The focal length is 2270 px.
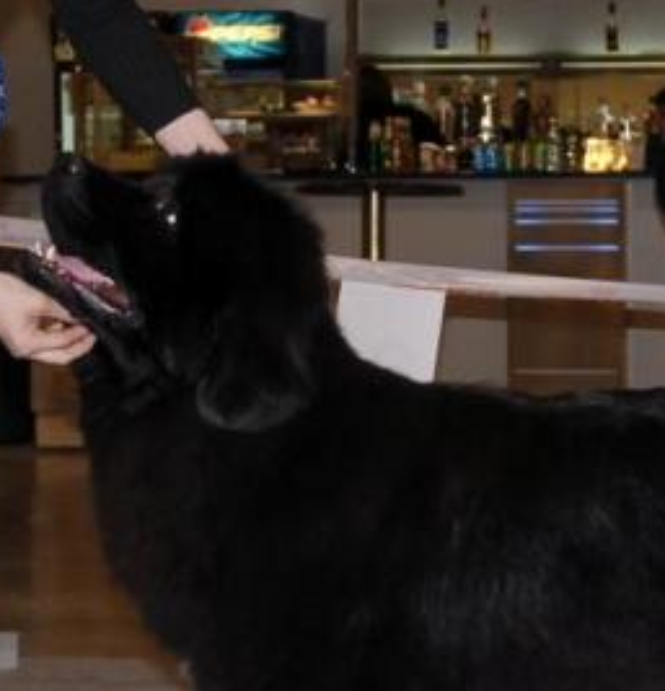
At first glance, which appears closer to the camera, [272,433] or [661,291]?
[272,433]

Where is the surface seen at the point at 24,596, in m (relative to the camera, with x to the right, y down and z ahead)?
(-0.94, 0.77, 7.02)

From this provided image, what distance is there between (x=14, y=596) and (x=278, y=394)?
14.4 feet

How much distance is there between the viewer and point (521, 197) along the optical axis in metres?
11.2

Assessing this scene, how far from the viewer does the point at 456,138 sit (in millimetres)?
13430

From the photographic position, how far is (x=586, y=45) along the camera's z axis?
13.8m

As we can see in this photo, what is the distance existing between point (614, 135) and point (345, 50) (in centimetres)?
167

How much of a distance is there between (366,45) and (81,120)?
190 cm

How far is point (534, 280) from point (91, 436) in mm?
1709

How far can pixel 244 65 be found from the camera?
13.6m

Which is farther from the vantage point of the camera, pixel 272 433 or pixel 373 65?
pixel 373 65

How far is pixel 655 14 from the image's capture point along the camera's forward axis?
1374cm

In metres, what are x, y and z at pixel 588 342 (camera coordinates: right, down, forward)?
(1.24, -0.01, 10.93)

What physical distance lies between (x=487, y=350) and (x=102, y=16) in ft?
26.4

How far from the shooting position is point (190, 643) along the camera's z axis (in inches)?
114

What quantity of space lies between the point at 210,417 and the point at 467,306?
839 centimetres

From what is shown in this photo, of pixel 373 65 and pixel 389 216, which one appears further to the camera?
pixel 373 65

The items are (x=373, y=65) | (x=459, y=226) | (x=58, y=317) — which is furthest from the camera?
(x=373, y=65)

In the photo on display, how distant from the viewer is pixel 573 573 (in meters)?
2.91

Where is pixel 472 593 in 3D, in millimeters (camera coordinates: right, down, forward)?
(179, 318, 2906)

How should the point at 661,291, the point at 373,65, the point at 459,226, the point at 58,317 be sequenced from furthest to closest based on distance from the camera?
1. the point at 373,65
2. the point at 459,226
3. the point at 661,291
4. the point at 58,317

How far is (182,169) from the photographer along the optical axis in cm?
284

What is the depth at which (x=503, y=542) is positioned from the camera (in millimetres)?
2914
